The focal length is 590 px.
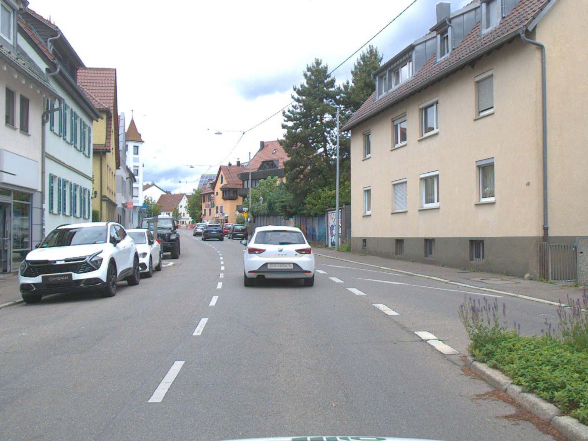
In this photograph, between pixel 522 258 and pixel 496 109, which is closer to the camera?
pixel 522 258

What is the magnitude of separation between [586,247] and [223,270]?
36.7 ft

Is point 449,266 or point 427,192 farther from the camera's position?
point 427,192

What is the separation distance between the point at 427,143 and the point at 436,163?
3.79 ft

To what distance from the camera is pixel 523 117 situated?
1797cm

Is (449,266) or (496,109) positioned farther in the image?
(449,266)

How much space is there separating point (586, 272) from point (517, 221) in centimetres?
339

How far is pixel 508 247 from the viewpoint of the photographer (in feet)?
61.5

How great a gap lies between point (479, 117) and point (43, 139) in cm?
1539

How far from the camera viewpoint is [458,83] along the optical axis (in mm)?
21825

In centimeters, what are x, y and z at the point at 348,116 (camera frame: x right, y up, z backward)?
(368, 676, -4020)

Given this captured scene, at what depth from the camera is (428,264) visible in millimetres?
24327

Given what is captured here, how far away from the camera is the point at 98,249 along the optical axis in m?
12.9

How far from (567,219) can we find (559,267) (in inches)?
57.4

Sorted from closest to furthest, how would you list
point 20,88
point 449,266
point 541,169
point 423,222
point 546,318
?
1. point 546,318
2. point 541,169
3. point 20,88
4. point 449,266
5. point 423,222

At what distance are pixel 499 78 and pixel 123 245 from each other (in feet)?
42.0

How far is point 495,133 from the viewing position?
764 inches

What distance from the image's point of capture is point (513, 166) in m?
18.4

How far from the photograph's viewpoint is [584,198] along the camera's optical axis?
690 inches

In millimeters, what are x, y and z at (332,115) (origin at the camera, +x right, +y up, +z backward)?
(2583, 6763, -40153)

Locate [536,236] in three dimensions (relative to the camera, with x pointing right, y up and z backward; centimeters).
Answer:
(715, -46, -1731)

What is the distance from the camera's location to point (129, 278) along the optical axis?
1528 cm

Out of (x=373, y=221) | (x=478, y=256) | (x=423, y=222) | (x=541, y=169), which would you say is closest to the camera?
(x=541, y=169)
